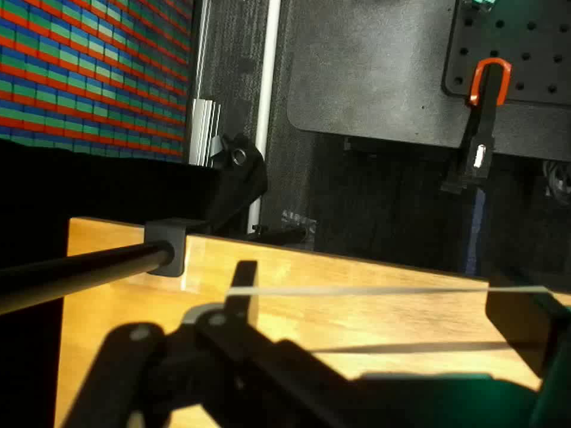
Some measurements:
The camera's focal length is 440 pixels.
The camera is separated from the spot at [509, 195] by 1.136 m.
The depth at the spot at [332, 307] is 0.435 m.
Comparing the spot at [262, 110] with the spot at [332, 344], the nearer to the camera is the spot at [332, 344].
The distance from the camera to the spot at [171, 299] is 0.480 m.
In camera coordinates, the spot at [366, 279] has a depth of 0.424 m.
